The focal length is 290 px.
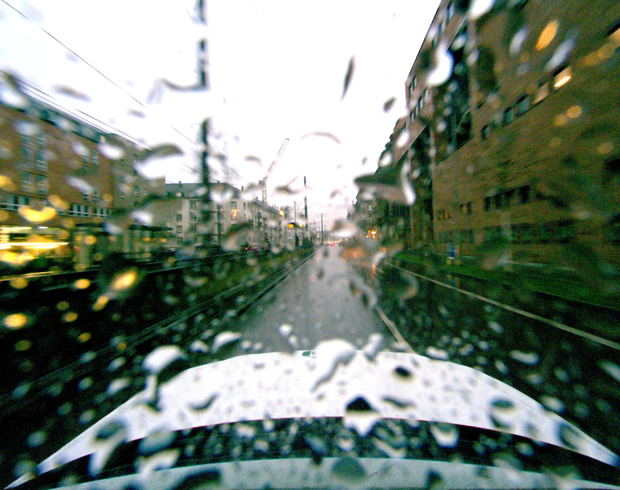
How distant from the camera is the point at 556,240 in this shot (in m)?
12.2

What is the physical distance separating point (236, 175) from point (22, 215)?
38.0 meters

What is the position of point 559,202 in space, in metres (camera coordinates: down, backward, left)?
(-1.80, -11.94, -10.65)

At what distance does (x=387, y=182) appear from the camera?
161 feet

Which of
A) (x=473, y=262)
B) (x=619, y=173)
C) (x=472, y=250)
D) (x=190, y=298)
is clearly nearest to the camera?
(x=190, y=298)

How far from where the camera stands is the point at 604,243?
391 inches

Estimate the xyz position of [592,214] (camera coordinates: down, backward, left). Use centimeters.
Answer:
(-111, -1034, -1051)

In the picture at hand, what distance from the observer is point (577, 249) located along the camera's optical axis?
1111 cm

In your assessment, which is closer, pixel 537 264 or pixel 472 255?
pixel 537 264

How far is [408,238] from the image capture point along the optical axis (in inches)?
1645

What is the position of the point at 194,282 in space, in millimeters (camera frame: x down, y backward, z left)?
(685, -5555, 2138)

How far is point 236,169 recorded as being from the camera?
33.5 feet

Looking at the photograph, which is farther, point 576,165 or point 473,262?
point 473,262

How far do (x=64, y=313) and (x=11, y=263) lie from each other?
1639cm

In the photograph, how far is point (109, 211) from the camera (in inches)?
1833

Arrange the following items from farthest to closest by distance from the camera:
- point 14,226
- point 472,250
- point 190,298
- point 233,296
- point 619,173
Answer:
point 14,226
point 472,250
point 619,173
point 233,296
point 190,298

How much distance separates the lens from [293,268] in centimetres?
1608

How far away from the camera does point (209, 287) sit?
6290 mm

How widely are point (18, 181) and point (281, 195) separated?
106ft

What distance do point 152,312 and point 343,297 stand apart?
4842 mm

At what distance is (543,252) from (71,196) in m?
50.8

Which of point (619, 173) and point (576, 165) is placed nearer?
point (619, 173)

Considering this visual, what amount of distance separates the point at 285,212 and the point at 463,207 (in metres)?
13.5
